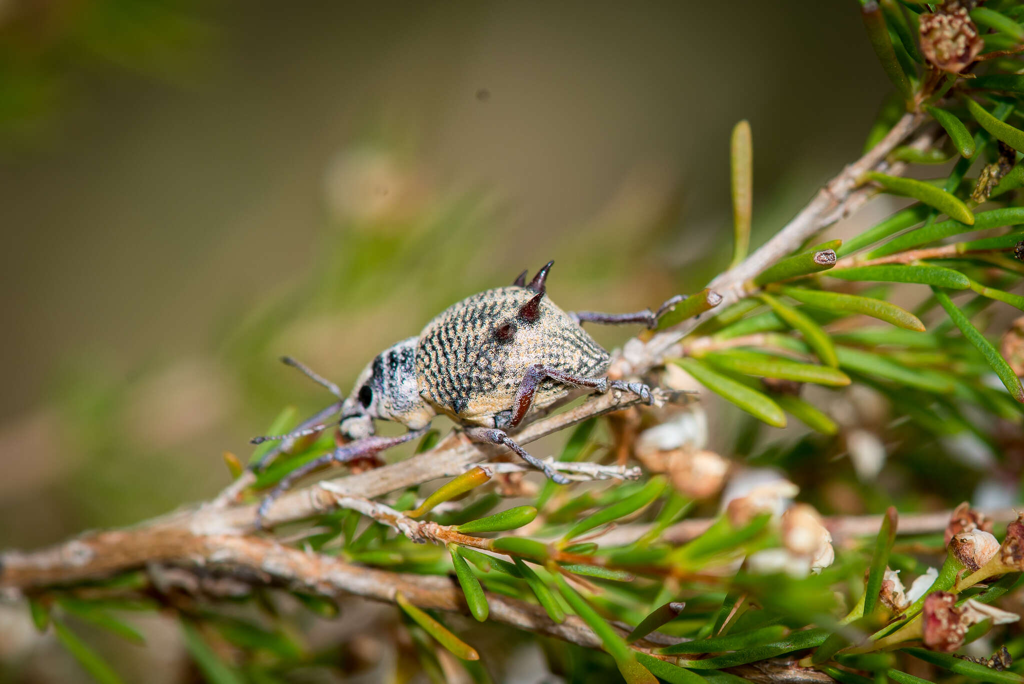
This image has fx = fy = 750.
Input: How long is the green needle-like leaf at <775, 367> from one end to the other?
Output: Around 0.4 in.
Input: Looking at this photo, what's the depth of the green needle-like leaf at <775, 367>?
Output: Around 2.0 in.
